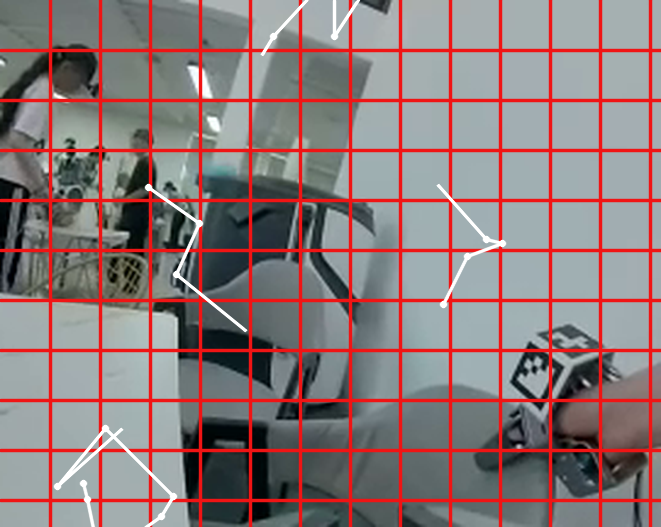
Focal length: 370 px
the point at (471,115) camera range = 126.2 cm.
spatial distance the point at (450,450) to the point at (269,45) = 303.3 cm.
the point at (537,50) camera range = 98.0 cm.
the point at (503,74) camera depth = 113.0 cm.
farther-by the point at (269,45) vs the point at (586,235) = 199.6 cm.
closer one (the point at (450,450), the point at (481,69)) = The point at (450,450).
